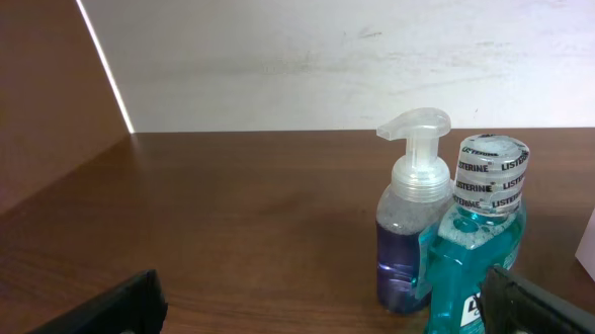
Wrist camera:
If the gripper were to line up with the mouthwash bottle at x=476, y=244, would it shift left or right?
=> Right, as far as I can tell.
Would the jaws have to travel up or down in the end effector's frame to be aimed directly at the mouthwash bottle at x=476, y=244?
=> Go down.
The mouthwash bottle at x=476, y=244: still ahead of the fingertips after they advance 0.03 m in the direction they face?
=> Yes.
